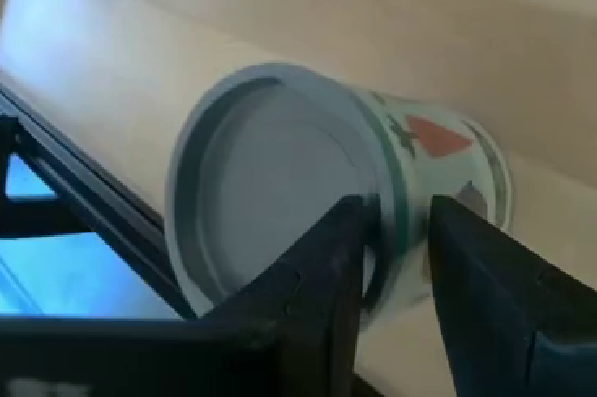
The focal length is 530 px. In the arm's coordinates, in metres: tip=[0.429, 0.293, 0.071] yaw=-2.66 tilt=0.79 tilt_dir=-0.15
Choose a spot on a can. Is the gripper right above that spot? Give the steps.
Can: pixel (297, 140)
Spot straight below the gripper: (521, 202)
Gap right in the picture: about -0.022 m
Gap up in the picture: about 0.017 m
Picture right, in the arm's axes = (cos(yaw), sin(yaw)) = (cos(-2.66), sin(-2.66)) = (-0.886, -0.463)
Picture up, in the arm's axes = (-sin(yaw), cos(yaw)) = (0.463, -0.886)
Move = gap right * picture right + gap up * picture up = -0.022 * (-0.886, -0.463) + 0.017 * (0.463, -0.886) = (0.027, -0.005) m
Target = tip + move = (0.429, 0.293) + (0.027, -0.005) = (0.456, 0.288) m
Distance to move = sqrt(0.027^2 + (-0.005)^2) = 0.027 m
Lined up (within 0.02 m)? 0.027 >= 0.02, so no
